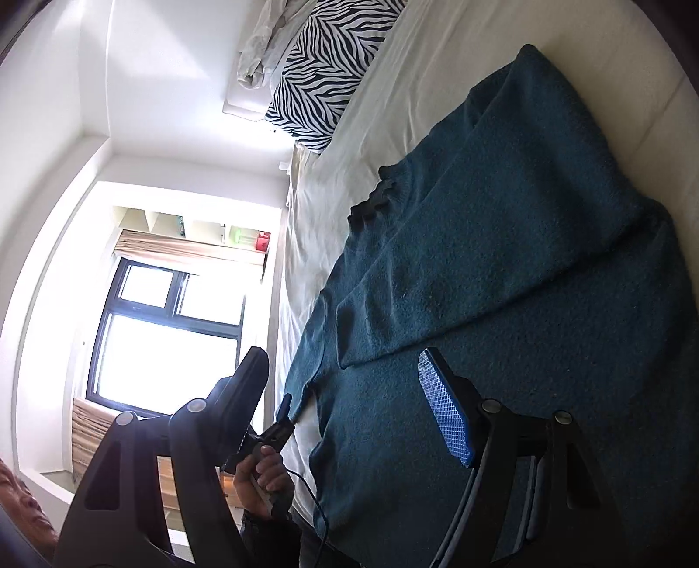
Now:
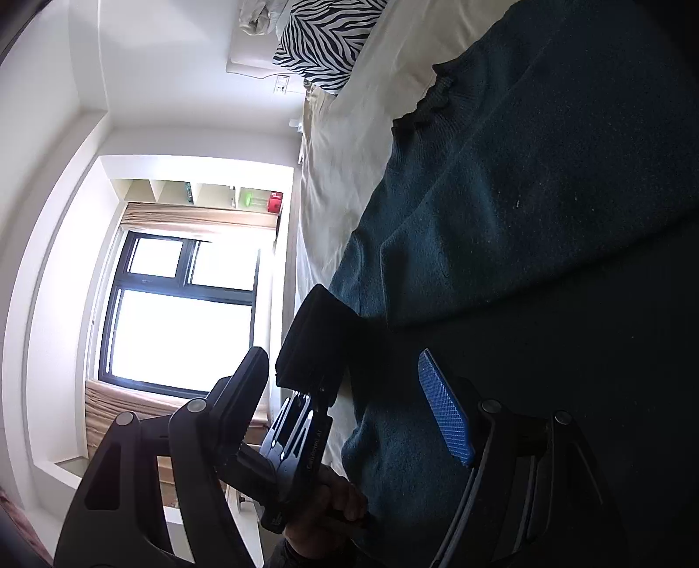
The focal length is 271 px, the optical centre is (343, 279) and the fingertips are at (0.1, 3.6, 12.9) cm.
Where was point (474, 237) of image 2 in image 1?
[385, 310]
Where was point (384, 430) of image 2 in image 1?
[338, 439]
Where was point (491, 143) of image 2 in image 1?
[400, 247]
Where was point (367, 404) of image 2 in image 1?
[327, 422]
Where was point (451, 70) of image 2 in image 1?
[391, 175]
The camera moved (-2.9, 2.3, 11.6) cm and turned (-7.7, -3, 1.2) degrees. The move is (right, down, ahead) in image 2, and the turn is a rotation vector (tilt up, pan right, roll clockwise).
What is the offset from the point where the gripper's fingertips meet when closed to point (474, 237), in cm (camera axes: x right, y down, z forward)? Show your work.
Same point in image 1: (385, 310)
Lens distortion: too large to triangulate
Depth ≈ 16.8 cm
Right of the camera ≈ 9.0 cm
Down from the camera ≈ -2.9 cm
From the fingertips = (right, down, depth) - fingertips = (9.0, -2.9, 16.8) - (0.1, 3.6, 12.9) = (8.9, -6.5, 3.9) cm
Between the fingers? no
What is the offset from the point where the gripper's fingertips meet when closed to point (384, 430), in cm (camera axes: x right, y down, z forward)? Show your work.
Same point in image 1: (338, 439)
Lens distortion: too large to triangulate
Depth ≈ 24.8 cm
Right of the camera ≈ 4.3 cm
Down from the camera ≈ 15.6 cm
From the fingertips = (right, down, depth) - fingertips = (4.3, 15.6, 24.8) - (0.1, 3.6, 12.9) = (4.2, 12.0, 11.9) cm
Between the fingers? no
